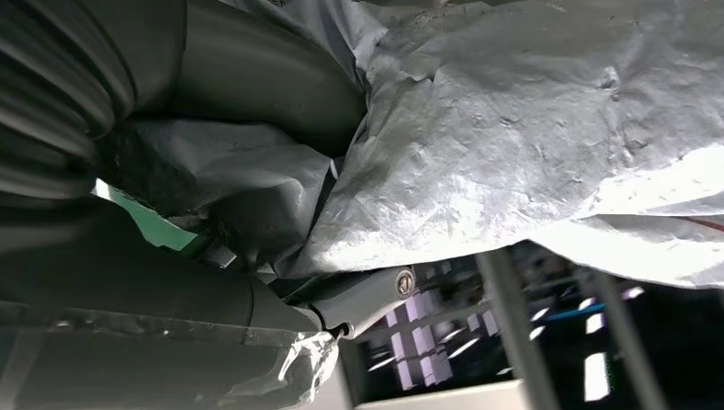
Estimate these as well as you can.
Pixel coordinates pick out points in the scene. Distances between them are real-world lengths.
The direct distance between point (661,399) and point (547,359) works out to 0.56 meters.
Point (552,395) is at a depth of 2.24 meters.
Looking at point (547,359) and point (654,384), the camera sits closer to point (654,384).
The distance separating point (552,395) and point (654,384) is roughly 0.51 meters.
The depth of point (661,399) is 1.94 meters.
